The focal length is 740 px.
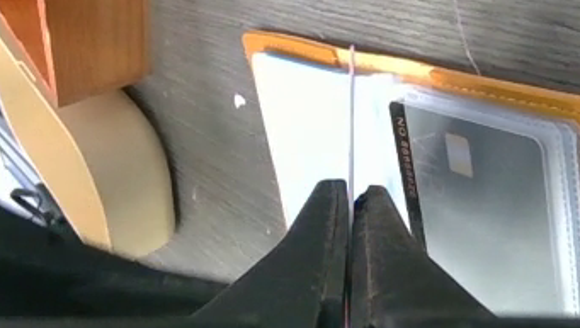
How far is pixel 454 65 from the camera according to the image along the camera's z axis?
18.7 cm

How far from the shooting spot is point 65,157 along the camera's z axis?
0.517 m

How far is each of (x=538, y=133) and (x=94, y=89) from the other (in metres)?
0.260

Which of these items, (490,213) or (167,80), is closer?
(490,213)

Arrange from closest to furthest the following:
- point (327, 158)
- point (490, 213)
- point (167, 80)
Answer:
point (490, 213), point (327, 158), point (167, 80)

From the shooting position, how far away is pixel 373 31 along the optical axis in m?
0.211

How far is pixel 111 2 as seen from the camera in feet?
1.097

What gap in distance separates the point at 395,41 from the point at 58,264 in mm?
150

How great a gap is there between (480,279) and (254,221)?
0.529 feet

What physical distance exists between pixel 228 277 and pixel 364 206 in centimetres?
28.8

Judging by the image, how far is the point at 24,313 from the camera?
27.3 centimetres

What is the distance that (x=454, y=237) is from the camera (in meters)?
0.199

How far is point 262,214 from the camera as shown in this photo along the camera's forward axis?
33.2 centimetres

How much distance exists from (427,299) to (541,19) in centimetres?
9.5

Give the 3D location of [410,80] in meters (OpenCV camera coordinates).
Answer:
(0.033, -0.022, 0.195)

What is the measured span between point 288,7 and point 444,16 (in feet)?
0.248

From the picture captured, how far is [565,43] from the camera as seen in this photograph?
15.4 centimetres

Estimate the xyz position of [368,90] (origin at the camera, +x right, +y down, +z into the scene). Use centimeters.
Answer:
(2.3, -2.1, 20.8)

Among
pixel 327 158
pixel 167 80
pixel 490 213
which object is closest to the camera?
pixel 490 213

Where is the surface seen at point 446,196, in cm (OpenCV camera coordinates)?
(4.2, 0.9, 19.5)

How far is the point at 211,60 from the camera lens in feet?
1.029
